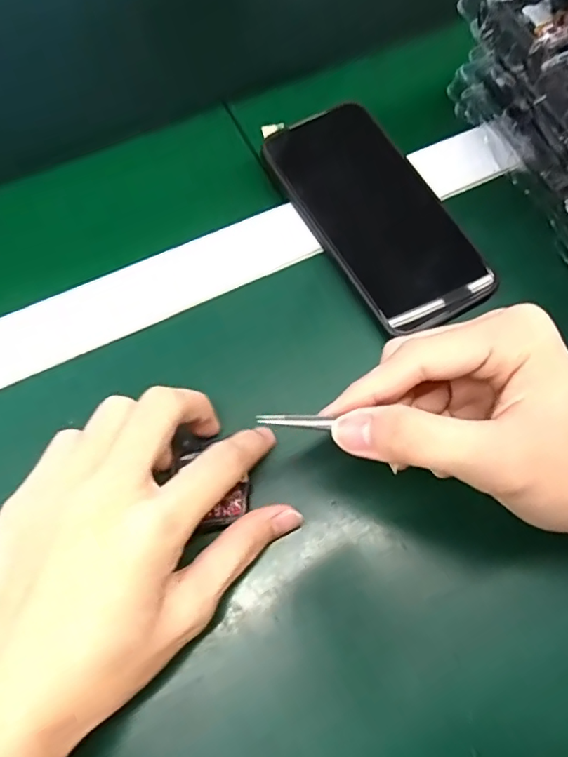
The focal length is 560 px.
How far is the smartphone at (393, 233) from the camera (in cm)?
34.5
